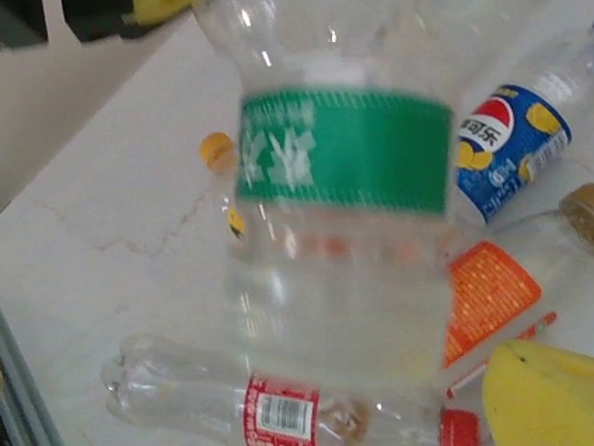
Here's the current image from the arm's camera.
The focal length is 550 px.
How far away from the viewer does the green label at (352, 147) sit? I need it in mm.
83 millimetres

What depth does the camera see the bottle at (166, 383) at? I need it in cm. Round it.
40 centimetres

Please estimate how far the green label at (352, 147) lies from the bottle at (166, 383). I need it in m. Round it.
0.36 metres

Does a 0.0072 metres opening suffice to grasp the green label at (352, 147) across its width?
No

